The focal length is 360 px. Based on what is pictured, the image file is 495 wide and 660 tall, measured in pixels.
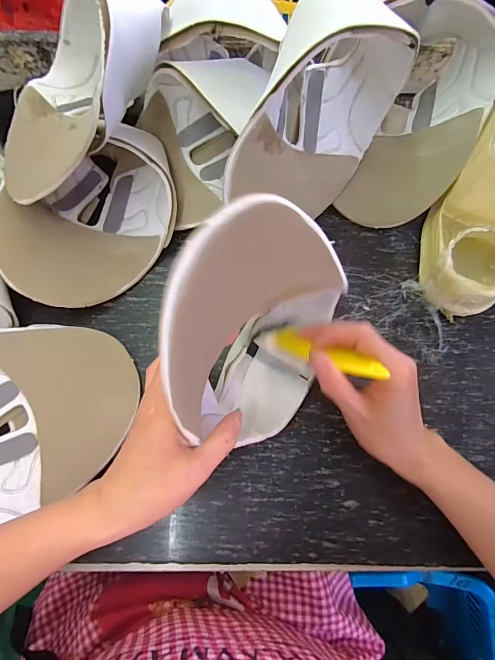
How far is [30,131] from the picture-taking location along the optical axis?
36.7cm

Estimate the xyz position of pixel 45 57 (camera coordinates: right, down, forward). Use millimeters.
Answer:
(-232, -314, 417)

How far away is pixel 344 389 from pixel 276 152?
232 mm

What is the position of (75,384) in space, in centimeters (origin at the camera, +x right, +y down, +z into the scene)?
(-16.8, 5.3, 35.5)

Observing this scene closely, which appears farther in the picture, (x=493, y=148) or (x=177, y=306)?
(x=493, y=148)

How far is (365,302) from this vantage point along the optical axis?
395 millimetres

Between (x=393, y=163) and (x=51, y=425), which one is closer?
(x=51, y=425)

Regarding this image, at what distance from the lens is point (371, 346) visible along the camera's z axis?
26.6 cm

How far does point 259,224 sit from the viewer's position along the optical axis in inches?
8.00

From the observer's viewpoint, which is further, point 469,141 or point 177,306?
point 469,141

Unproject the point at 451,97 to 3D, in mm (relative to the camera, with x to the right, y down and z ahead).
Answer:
(219, -249, 389)

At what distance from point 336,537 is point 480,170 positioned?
35.8 centimetres

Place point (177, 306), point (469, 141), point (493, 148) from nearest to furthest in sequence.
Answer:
1. point (177, 306)
2. point (493, 148)
3. point (469, 141)

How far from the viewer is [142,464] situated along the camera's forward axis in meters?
0.23

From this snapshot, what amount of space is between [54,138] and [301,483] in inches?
15.77

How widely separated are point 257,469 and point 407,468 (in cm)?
13.0

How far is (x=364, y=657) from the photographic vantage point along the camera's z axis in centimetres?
39.8

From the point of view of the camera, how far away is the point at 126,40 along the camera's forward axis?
29.7 centimetres

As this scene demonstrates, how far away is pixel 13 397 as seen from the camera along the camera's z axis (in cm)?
33.7

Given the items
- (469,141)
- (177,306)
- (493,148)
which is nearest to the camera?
(177,306)

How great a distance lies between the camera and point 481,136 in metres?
0.36

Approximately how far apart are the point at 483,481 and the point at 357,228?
0.28m

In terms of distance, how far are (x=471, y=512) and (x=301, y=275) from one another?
8.88 inches
